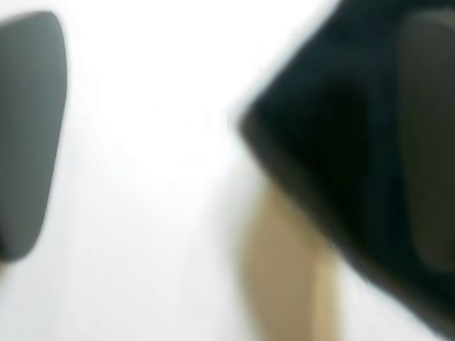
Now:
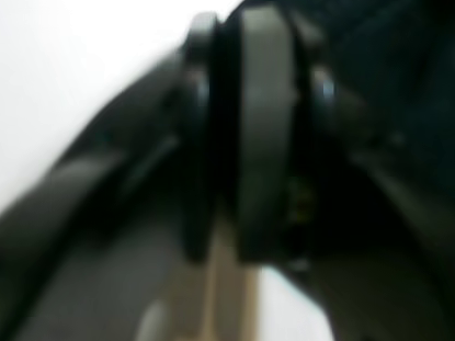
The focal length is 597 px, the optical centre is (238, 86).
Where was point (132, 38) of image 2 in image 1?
[201, 71]
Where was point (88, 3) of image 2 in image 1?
[169, 46]
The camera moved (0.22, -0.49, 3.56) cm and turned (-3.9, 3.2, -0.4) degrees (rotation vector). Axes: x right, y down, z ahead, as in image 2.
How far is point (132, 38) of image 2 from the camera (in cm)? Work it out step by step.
Same point in image 1: (201, 71)
Lens distortion: small
With the camera's turn undone = (201, 71) rotated by (3.9, -3.2, 0.4) degrees = (167, 30)
Disparity in x = 167 - 132 = 35 px
Pixels from centre = 167 - 238 = -71 px
Depth = (focal length * move right - pixels from centre * move ahead) / disparity = (597 * 0.22 - (-71) * 3.56) / 35 = (131.34 - (-252.76)) / 35 = 384.1 / 35 = 11.0 cm
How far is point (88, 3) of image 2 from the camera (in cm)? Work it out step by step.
Same point in image 1: (169, 46)
Lens distortion: small
With the camera's turn undone = (169, 46) rotated by (3.9, -3.2, 0.4) degrees = (135, 4)
Disparity in x = 135 - 88 = 47 px
Pixels from centre = 135 - 238 = -103 px
Depth = (focal length * move right - pixels from centre * move ahead) / disparity = (597 * 0.22 - (-103) * 3.56) / 47 = (131.34 - (-366.68)) / 47 = 498.02 / 47 = 10.6 cm
